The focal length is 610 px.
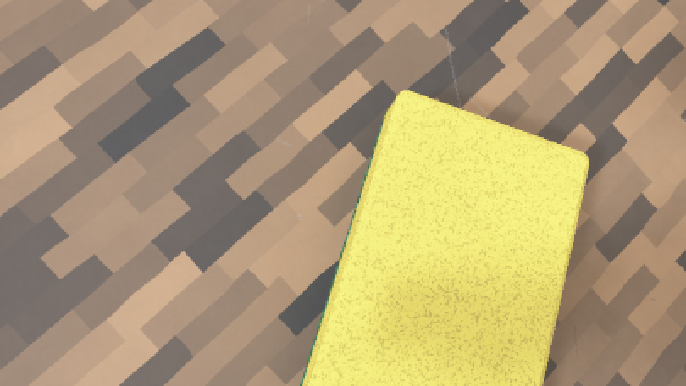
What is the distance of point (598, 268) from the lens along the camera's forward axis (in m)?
0.20

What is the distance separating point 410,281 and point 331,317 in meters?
0.02

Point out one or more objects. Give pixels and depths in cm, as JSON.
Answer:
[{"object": "sponge", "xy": [446, 292], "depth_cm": 16.6}]

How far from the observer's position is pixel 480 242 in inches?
6.67

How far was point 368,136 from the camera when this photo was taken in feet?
0.65

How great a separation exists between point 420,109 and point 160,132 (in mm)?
80

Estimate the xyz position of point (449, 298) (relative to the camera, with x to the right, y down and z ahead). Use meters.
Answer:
(0.030, 0.029, 0.166)

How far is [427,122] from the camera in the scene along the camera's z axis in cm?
17.3

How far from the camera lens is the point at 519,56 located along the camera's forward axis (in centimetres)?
20.9

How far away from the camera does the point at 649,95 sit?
213 mm

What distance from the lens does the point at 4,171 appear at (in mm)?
184

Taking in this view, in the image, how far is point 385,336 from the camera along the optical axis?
0.16 meters

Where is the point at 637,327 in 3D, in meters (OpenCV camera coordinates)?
(0.100, 0.046, 0.199)

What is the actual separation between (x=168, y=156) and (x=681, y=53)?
0.19 m
